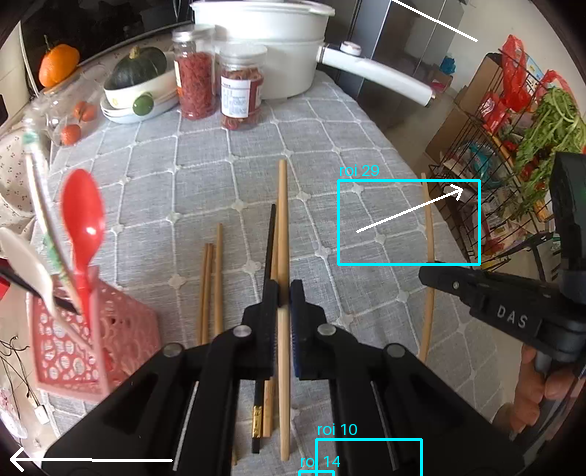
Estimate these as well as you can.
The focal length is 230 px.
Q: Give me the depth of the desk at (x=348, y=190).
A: Approximately 263 mm.
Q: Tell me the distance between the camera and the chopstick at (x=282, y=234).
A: About 144 mm.
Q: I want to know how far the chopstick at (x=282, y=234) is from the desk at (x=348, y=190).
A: Close to 152 mm.
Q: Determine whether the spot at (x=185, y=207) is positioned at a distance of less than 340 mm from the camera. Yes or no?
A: Yes
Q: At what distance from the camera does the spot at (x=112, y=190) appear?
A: 221 mm from the camera.
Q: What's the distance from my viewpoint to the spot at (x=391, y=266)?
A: The depth is 222 mm.
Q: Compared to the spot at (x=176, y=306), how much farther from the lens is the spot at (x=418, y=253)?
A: About 55 mm.
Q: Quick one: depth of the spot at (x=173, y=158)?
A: 254 mm or so.
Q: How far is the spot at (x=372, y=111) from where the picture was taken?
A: Roughly 578 mm.
